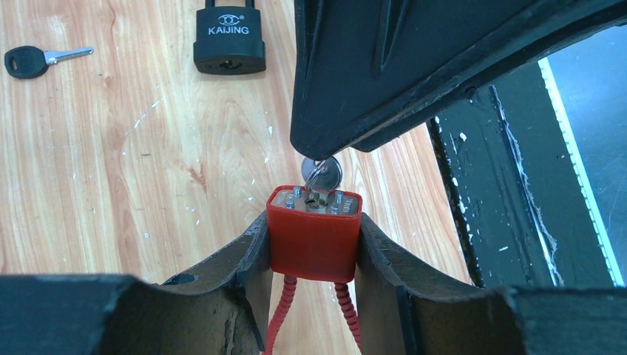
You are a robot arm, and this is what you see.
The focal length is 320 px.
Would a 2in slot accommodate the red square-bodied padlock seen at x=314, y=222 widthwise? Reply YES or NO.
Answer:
YES
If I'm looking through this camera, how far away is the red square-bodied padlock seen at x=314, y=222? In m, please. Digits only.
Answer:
0.107
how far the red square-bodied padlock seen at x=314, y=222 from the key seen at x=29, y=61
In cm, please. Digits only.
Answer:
29.7
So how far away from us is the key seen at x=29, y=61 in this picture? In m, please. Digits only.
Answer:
0.255
